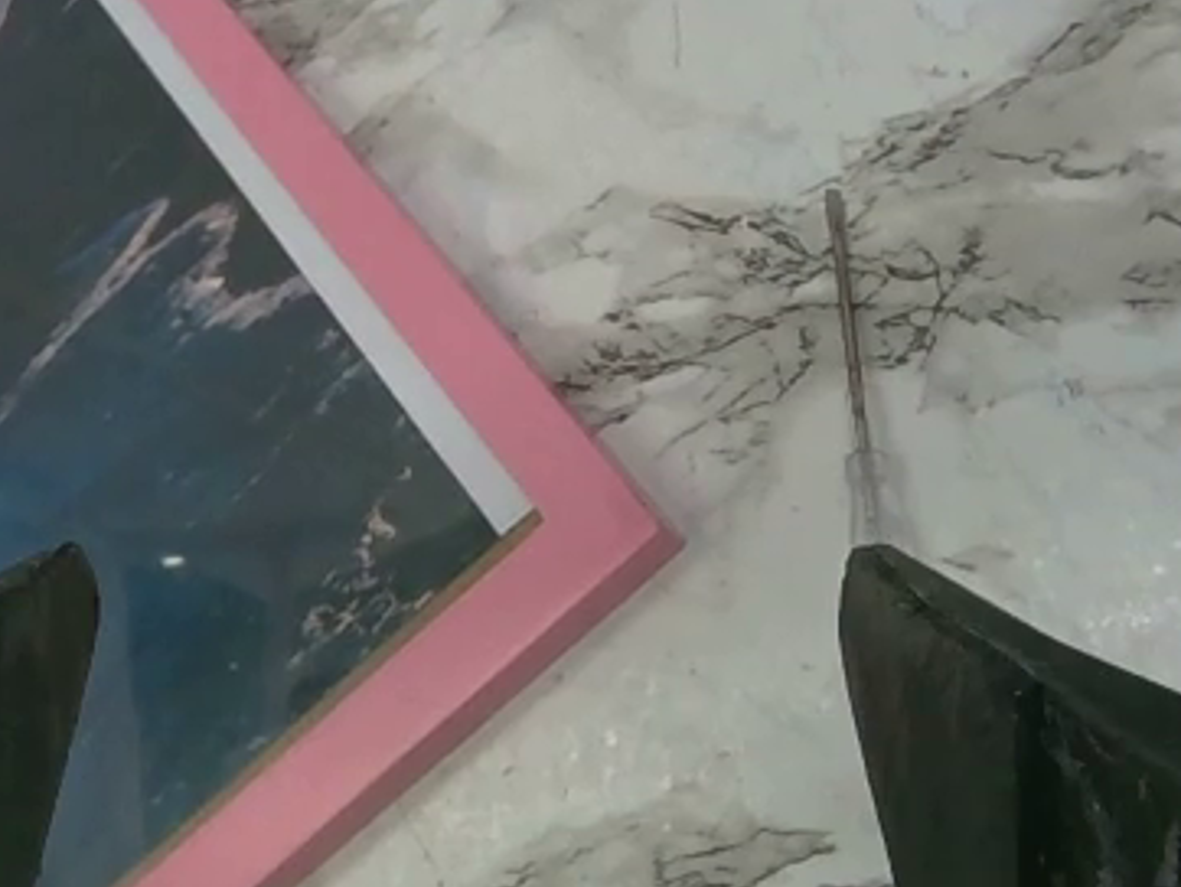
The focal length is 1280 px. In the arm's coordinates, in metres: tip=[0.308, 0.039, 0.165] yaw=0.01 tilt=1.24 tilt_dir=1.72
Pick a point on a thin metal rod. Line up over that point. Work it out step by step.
Thin metal rod: pixel (836, 203)
Spot straight below the gripper: (759, 709)
Offset right in the picture ≈ 0.029 m
Offset up in the picture ≈ 0.117 m
Picture right, in the arm's axes = (cos(yaw), sin(yaw)) = (cos(0.01), sin(0.01)) = (1.000, 0.010)
Picture up, in the arm's axes = (-sin(yaw), cos(yaw)) = (-0.010, 1.000)
Move = offset right × picture right + offset up × picture up = 0.029 × (1.000, 0.010) + 0.117 × (-0.010, 1.000) = (0.028, 0.117) m
New position = tip + move = (0.308, 0.039) + (0.028, 0.117) = (0.336, 0.156) m
Length of the move = √(0.028² + 0.117²) = 0.120 m
Lined up to begin with (within 0.02 m)? 0.120 ≥ 0.02, so no
